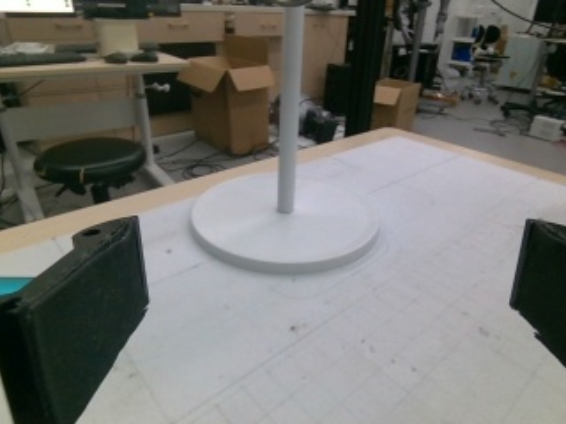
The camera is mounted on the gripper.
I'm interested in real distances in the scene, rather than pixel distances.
Prompt: Kindly provide the distance between the point at 211,361 and the point at 18,218.
Response: about 1.80 m

Prompt: Looking at this photo, is the point at 349,386 farther from the camera than the point at 260,73? Return a boolean.
Response: false

Prompt: Give me the depth of the point at 476,90.
Response: about 4.13 m

Prompt: The point at 161,99 closer than the point at 211,361? Return a boolean.
Response: false

Prompt: Depth estimate for the point at 204,119, please.
Response: about 2.57 m

